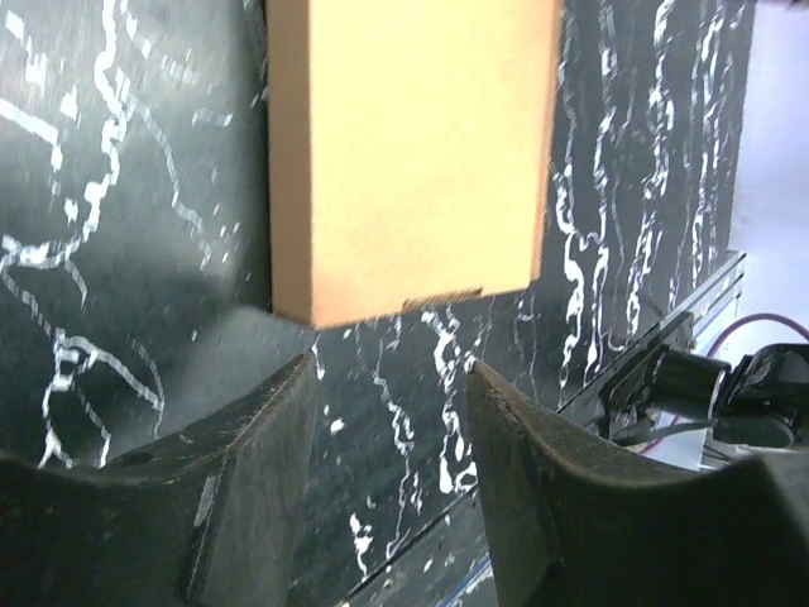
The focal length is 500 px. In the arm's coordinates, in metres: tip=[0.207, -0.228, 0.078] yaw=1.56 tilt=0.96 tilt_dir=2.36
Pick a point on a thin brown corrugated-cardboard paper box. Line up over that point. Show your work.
Thin brown corrugated-cardboard paper box: at (411, 106)
Where the gripper would land: (275, 326)
Gap right in the image ≈ 0.040 m
Gap up in the image ≈ 0.081 m
Image right, in the arm's axes = (cos(yaw), sin(yaw)) = (cos(1.56), sin(1.56)) = (0.011, 1.000)
Image up, in the arm's axes = (-sin(yaw), cos(yaw)) = (-1.000, 0.011)
Move = gap right * image right + gap up * image up = 0.040 * (0.011, 1.000) + 0.081 * (-1.000, 0.011) = (-0.081, 0.041) m
Goal = tip + move = (0.207, -0.228) + (-0.081, 0.041) = (0.126, -0.187) m
Distance to move = sqrt((-0.081)^2 + 0.041^2) = 0.091 m
Lined up before moving (within 0.02 m)? 0.091 >= 0.02, so no
